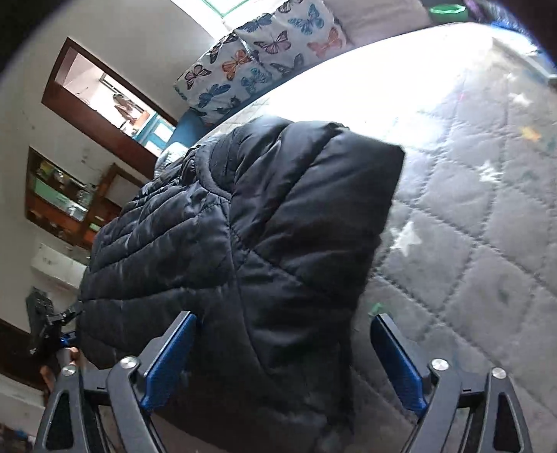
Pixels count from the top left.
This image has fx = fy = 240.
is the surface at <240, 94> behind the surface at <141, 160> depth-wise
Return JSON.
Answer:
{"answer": false}
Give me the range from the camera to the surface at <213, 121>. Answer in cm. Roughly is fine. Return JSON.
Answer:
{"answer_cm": 126}
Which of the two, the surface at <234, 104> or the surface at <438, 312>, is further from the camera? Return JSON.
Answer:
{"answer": "surface at <234, 104>"}
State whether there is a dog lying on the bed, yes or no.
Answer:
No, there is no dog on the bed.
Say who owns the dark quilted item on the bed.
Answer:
I can't tell from the photo who owns it.
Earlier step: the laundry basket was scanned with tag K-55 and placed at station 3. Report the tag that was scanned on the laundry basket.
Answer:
K-55
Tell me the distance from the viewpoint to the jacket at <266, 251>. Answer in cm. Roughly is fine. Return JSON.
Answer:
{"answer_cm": 10}
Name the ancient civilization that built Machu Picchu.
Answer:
The Inca
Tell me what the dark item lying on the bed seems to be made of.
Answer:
It seems to be made of a smooth, slightly shiny quilted fabric.
